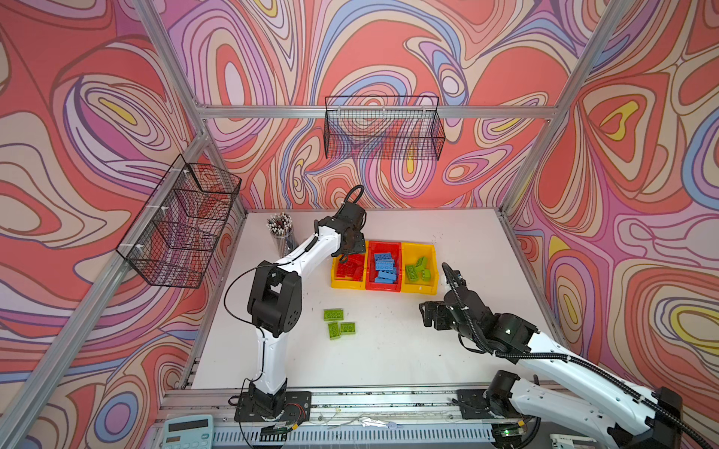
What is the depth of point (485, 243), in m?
1.126
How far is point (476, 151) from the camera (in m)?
1.068
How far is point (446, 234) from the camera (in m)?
1.169
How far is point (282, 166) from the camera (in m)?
1.119
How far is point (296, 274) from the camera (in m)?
0.533
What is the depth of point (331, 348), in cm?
86.9
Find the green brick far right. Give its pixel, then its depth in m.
(412, 270), 1.013 m
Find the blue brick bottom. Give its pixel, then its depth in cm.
(386, 276), 97.5 cm
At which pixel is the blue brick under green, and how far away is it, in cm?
(388, 267), 99.8 cm
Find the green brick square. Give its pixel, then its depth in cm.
(345, 327), 87.3 cm
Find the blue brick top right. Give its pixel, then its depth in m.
(384, 257), 1.050 m
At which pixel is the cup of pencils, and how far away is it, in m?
(281, 226), 0.939 m
